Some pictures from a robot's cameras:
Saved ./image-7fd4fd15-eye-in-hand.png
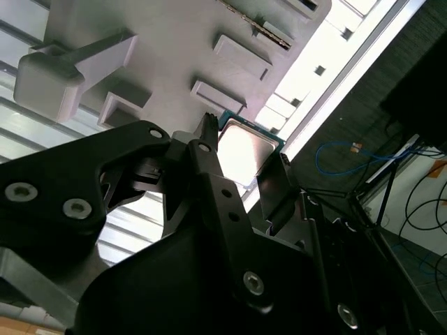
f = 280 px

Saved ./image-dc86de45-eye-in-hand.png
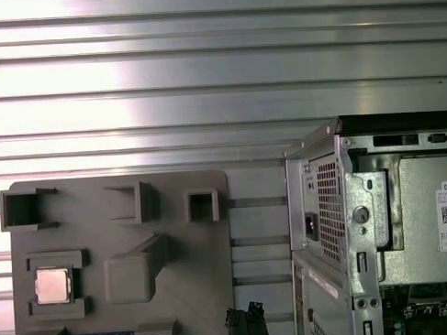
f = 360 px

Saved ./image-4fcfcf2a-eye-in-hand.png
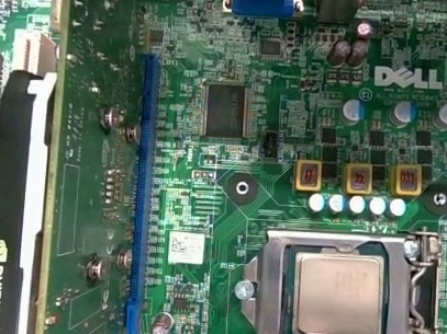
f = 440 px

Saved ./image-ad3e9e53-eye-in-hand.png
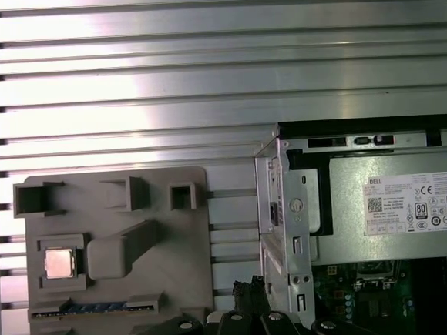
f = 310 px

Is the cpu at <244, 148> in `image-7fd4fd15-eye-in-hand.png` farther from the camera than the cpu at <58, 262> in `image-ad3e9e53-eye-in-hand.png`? No
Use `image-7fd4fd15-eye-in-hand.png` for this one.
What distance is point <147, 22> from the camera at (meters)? 0.25 m
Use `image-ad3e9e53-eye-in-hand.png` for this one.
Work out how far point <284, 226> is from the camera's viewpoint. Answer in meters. 0.20 m
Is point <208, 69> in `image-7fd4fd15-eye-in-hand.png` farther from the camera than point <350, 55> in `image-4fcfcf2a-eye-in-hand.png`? Yes
